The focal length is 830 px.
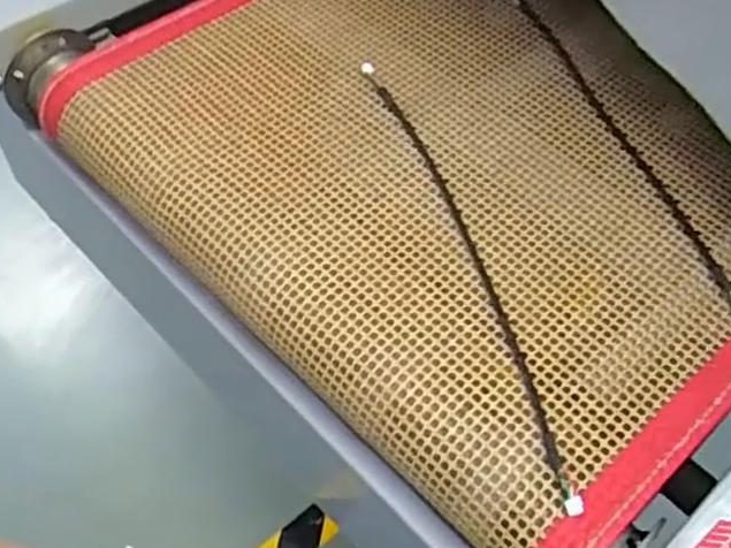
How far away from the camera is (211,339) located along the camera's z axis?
0.474 meters

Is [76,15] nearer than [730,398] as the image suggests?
No

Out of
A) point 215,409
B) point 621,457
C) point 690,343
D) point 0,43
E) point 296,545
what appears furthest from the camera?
point 215,409

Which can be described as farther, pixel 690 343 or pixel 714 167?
pixel 714 167

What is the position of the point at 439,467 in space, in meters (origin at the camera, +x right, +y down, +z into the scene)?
(0.032, 0.084, 0.357)

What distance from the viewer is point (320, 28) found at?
525 mm

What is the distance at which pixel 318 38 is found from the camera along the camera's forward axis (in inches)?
20.37

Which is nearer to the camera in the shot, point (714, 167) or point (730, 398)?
point (730, 398)

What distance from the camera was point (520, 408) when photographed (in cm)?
36.3

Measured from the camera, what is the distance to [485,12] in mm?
534

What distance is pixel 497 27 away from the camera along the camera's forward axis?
52.4 centimetres

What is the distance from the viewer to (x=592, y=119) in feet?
1.560

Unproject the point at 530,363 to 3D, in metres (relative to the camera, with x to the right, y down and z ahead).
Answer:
(0.076, 0.041, 0.377)

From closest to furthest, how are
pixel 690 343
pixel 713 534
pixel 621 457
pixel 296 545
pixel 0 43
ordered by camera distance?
1. pixel 713 534
2. pixel 621 457
3. pixel 690 343
4. pixel 0 43
5. pixel 296 545

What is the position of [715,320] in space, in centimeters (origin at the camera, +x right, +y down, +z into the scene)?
(16.9, 2.2, 39.4)

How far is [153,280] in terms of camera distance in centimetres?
50.9

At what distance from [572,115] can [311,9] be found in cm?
18.0

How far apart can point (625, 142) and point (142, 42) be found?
292 mm

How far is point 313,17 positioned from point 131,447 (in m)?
0.765

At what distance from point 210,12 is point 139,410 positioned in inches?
29.67

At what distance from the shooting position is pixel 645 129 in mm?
471

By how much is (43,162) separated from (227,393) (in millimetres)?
498

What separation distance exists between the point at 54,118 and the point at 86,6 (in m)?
0.080
